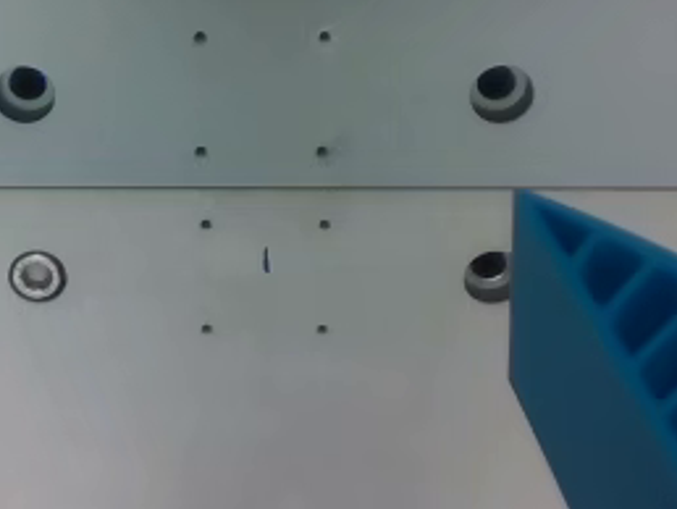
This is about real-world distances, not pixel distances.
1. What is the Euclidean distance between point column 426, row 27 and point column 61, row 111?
approx. 0.143 meters
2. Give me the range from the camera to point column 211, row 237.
approx. 0.636 meters
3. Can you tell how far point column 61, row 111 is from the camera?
approx. 0.603 meters
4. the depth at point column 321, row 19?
approx. 0.591 meters
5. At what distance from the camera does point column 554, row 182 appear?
approx. 0.634 meters
